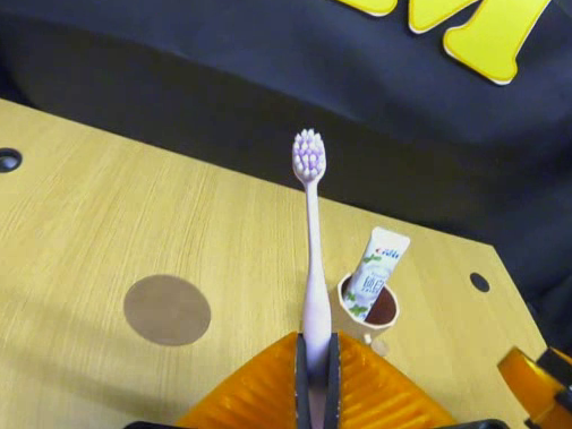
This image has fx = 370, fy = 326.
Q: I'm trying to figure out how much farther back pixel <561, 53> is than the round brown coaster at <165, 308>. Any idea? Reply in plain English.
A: From the camera, pixel <561, 53> is more distant than the round brown coaster at <165, 308> by 6.4 centimeters.
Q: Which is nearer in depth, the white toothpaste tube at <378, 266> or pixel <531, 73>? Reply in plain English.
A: For the white toothpaste tube at <378, 266> versus pixel <531, 73>, closer to the camera is the white toothpaste tube at <378, 266>.
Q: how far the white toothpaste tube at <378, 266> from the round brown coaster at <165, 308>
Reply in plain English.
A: Measured in 3D, the distance from the white toothpaste tube at <378, 266> to the round brown coaster at <165, 308> is 21.9 centimeters.
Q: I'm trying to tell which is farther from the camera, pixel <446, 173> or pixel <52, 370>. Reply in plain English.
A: Of pixel <446, 173> and pixel <52, 370>, the more remote from the camera is pixel <446, 173>.
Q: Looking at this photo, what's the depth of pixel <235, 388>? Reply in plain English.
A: The range from the camera to pixel <235, 388> is 10.0 centimeters.
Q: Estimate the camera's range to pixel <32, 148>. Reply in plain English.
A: Pixel <32, 148> appears at a camera distance of 42.6 centimeters.
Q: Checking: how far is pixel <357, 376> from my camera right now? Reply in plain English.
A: The depth of pixel <357, 376> is 10.6 centimeters.
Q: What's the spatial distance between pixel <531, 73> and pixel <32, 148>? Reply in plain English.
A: Measured point to point, pixel <531, 73> and pixel <32, 148> are 78.4 centimeters apart.
